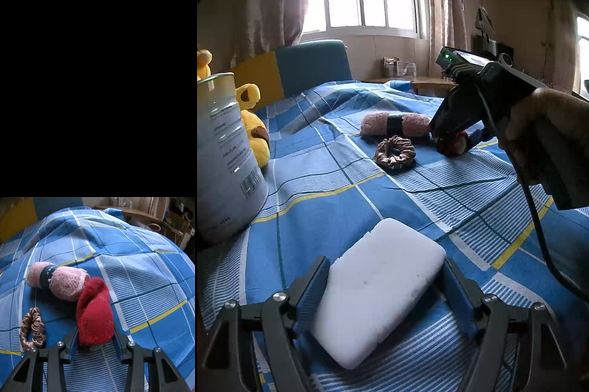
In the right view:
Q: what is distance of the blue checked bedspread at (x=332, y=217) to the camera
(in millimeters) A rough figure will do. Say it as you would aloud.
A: one hundred sixty-three millimetres
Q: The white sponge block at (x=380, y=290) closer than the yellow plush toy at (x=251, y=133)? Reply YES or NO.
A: YES
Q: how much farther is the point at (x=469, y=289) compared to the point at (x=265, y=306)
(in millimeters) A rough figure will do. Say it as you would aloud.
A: twenty-one millimetres
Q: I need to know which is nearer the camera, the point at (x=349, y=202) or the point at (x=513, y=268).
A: the point at (x=513, y=268)
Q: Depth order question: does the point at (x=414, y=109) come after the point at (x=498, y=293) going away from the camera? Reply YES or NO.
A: YES
